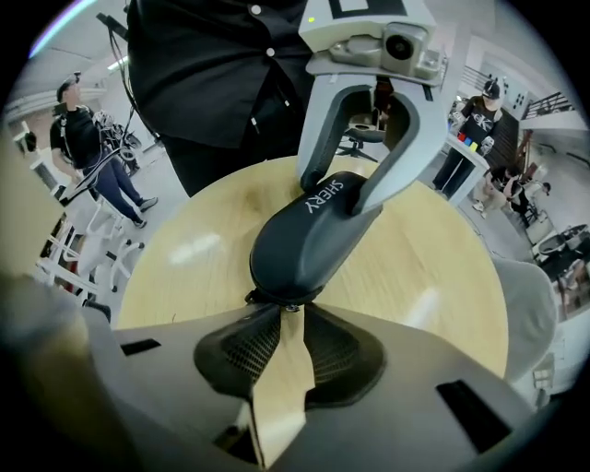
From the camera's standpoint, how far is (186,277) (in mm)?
129

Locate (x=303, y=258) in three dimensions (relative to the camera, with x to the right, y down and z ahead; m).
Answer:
(0.006, 0.013, 0.077)

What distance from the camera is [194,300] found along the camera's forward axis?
116mm

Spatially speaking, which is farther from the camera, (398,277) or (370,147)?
(370,147)

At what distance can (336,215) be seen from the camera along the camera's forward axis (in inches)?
3.75

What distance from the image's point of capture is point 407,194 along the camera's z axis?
0.199m

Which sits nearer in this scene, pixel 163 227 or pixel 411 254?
pixel 411 254

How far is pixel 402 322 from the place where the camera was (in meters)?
0.098

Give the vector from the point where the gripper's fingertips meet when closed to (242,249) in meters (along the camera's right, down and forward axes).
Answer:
(-0.049, -0.037, 0.042)

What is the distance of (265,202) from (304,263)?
136mm

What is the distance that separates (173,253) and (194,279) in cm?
5.4

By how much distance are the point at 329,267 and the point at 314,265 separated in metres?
0.012

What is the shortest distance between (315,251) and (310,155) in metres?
0.069

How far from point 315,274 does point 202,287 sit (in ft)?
0.395

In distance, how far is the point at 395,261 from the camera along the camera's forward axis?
0.436ft

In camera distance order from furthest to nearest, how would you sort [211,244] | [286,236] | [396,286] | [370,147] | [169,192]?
[370,147]
[169,192]
[211,244]
[396,286]
[286,236]

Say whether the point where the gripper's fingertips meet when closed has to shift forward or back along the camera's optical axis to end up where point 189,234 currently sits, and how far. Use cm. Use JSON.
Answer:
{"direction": "forward", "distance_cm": 5.5}

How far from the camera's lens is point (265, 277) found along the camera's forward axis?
8.1 centimetres

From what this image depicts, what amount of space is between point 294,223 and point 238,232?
0.326 ft

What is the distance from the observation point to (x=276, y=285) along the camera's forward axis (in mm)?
79

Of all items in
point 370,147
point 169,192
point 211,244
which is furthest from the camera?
point 370,147

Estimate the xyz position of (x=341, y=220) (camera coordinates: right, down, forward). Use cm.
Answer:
(3.4, -1.0, 9.6)

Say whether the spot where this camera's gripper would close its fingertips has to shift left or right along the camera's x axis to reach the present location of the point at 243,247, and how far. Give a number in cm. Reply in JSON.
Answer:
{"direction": "left", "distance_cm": 4.8}

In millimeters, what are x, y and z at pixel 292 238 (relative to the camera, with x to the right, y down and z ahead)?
(0, 2, 83)

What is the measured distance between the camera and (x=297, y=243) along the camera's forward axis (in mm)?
80

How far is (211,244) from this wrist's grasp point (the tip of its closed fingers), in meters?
0.110

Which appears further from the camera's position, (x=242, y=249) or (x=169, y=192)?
(x=169, y=192)
